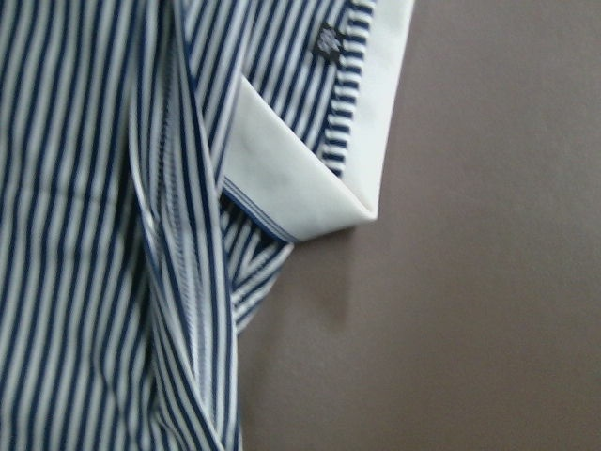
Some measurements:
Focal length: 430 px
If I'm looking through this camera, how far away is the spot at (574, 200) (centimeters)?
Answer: 23.8 cm, roughly.
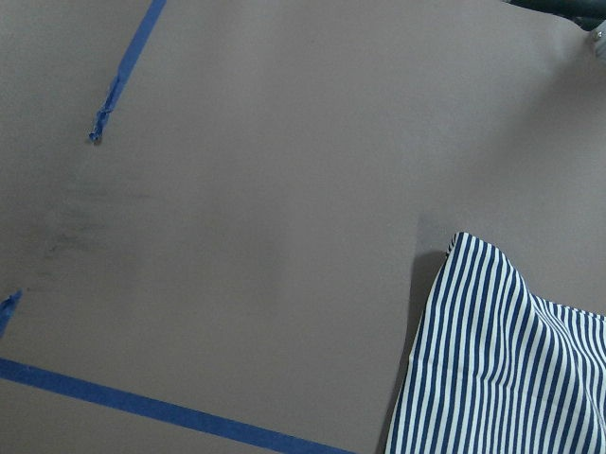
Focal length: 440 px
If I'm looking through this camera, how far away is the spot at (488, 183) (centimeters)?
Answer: 33.8 cm, roughly.
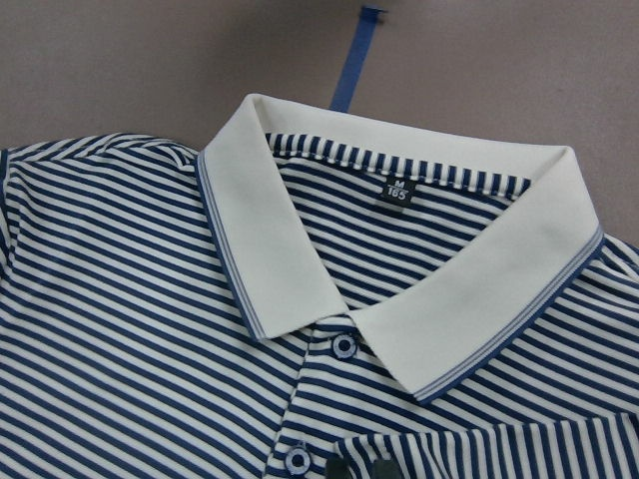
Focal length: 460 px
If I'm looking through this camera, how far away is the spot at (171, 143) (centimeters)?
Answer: 24.1 cm, roughly.
